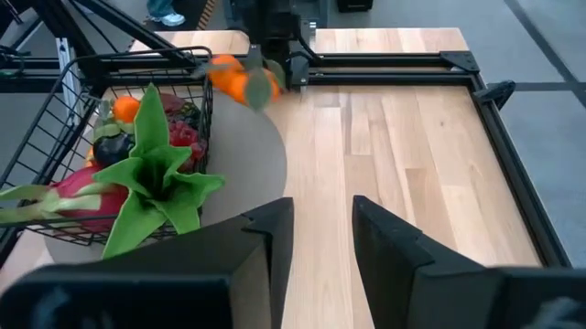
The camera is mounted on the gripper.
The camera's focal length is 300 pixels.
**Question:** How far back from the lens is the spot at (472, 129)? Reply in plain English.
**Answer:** It's roughly 49.3 centimeters from the lens.

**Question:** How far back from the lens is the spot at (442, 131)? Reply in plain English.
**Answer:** It's roughly 49.4 centimeters from the lens.

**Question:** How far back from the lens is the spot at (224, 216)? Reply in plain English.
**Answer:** It's roughly 42.4 centimeters from the lens.

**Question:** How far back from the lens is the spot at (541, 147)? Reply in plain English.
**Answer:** It's roughly 136.8 centimeters from the lens.

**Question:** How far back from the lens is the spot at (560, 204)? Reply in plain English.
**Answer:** It's roughly 120.2 centimeters from the lens.

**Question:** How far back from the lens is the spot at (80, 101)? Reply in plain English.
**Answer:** It's roughly 54.9 centimeters from the lens.

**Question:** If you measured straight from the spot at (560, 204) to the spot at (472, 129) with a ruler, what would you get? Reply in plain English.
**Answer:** Somewhere around 109.9 centimeters.

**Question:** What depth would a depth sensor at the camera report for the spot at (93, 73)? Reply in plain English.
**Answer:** 57.4 centimeters.

